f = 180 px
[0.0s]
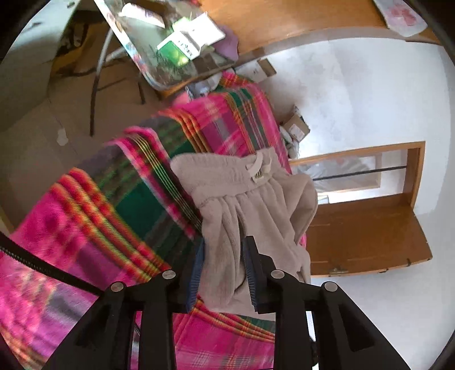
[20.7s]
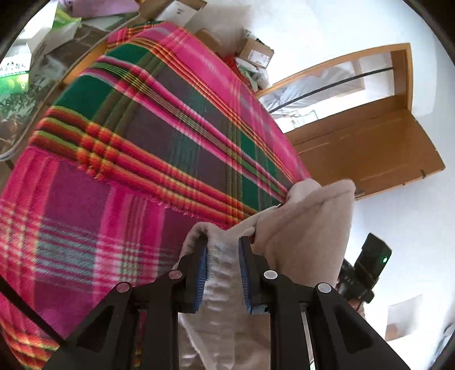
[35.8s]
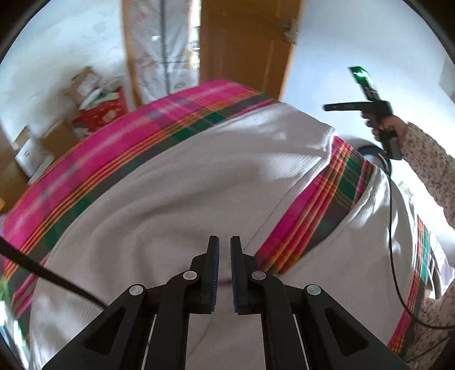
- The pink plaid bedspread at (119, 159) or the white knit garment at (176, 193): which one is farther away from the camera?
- The farther one is the pink plaid bedspread.
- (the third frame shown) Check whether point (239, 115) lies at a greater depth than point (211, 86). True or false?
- False
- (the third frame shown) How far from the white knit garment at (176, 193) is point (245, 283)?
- Approximately 0.134 m.
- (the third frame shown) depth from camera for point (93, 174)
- Depth: 0.213 m.
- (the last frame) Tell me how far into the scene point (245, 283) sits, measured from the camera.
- It's roughly 0.071 m from the lens.
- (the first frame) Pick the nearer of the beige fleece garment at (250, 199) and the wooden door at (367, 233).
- I'd say the beige fleece garment.
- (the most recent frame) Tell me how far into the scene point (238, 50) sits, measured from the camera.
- Point (238, 50) sits about 1.046 m away.
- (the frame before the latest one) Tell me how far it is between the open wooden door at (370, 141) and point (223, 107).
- About 1.684 m, straight-line.
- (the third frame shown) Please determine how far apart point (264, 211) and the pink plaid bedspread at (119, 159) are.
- Around 0.224 m, point to point.
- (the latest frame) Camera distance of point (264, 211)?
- I'd estimate 0.191 m.
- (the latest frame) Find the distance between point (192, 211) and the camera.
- 0.177 m or so.
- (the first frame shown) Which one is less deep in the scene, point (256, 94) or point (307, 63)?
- Point (256, 94) is nearer the lens.
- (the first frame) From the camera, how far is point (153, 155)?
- The depth is 0.147 m.
